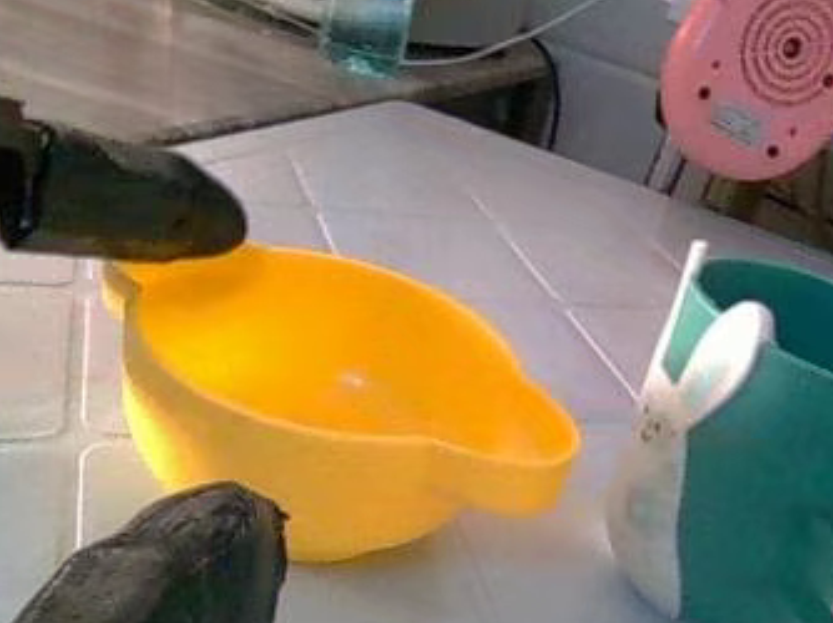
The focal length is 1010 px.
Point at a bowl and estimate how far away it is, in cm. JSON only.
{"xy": [325, 392], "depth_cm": 32.3}
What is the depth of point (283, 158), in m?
0.583
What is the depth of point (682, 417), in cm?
26.4
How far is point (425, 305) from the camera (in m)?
0.318
